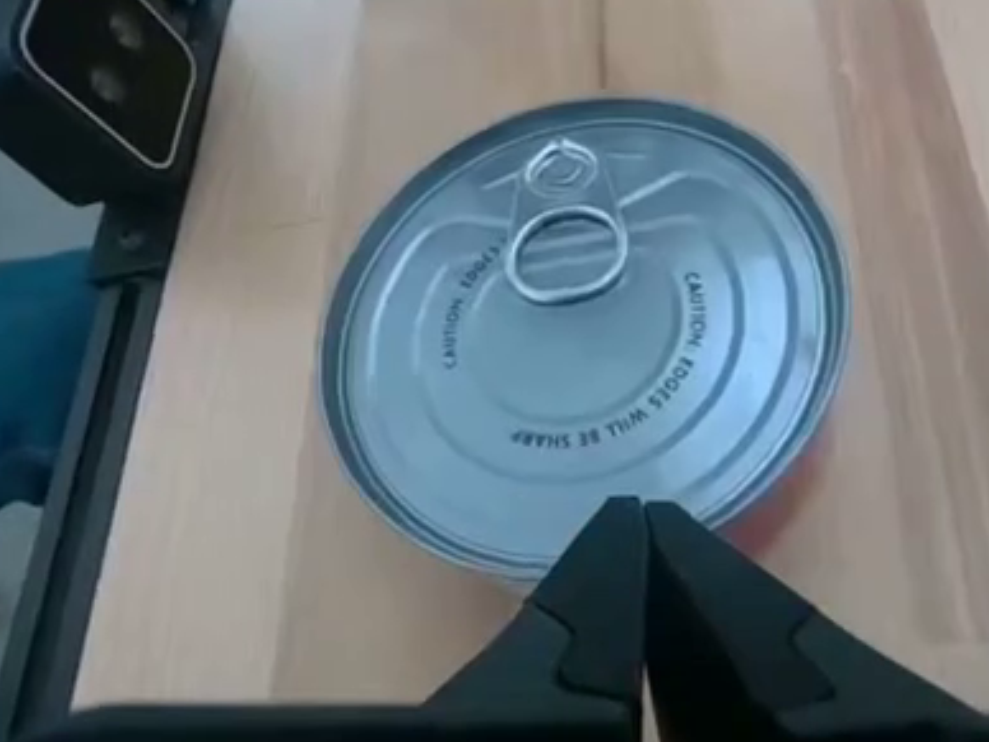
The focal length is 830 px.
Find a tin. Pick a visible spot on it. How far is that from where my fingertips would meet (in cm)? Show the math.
Where the fingertips would meet: at (652, 528), depth: about 10.9 cm
Tin: at (587, 322), depth: about 13.0 cm
Forward = object depth - fingertip depth = 13.0 - 10.9 = 2.1 cm
Right of the fingertips: about -0.8 cm
Down from the fingertips: about -2.9 cm
Total distance = sqrt(forward^2 + right^2 + down^2) = sqrt(2.1^2 + (-0.8)^2 + (-2.9)^2) = 3.7 cm
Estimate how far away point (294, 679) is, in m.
0.151
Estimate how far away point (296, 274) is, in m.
0.192
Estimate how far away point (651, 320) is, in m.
0.128
